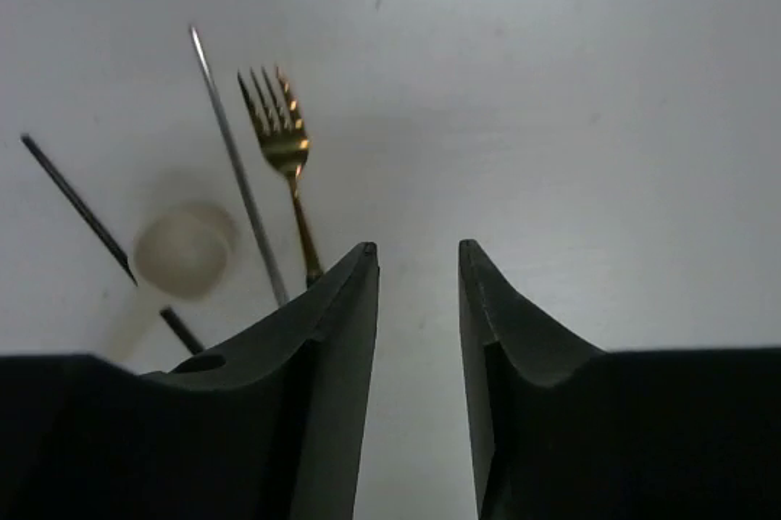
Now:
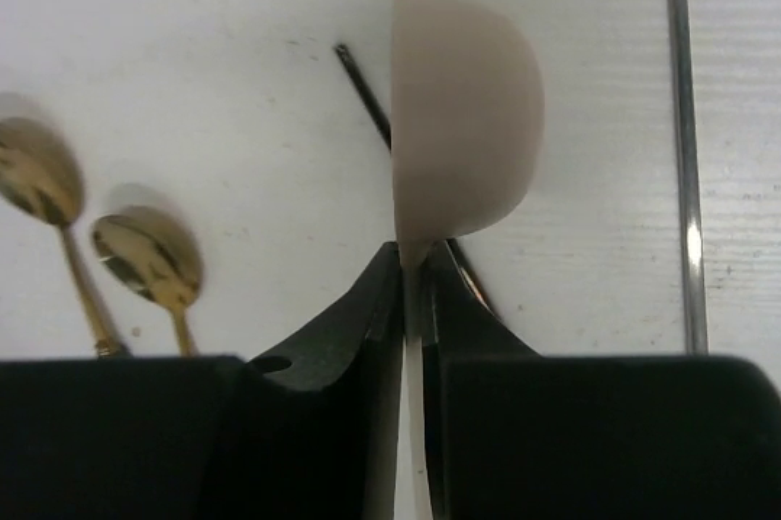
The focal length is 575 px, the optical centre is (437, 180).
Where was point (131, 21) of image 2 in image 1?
out of view
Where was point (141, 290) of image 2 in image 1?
out of view
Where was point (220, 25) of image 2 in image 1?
out of view
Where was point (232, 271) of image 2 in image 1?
out of view
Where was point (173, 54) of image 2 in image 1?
out of view
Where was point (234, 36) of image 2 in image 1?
out of view
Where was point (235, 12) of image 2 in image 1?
out of view
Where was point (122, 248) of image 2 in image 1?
out of view
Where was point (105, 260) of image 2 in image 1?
out of view
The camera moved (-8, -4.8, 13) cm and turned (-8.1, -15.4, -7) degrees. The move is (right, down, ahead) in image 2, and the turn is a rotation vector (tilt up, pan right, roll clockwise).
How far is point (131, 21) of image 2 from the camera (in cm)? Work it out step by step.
In image 1: out of view, so can't triangulate
Depth ≈ 17.9 cm
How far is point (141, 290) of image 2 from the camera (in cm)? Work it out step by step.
In image 1: out of view, so can't triangulate
Depth ≈ 20.9 cm
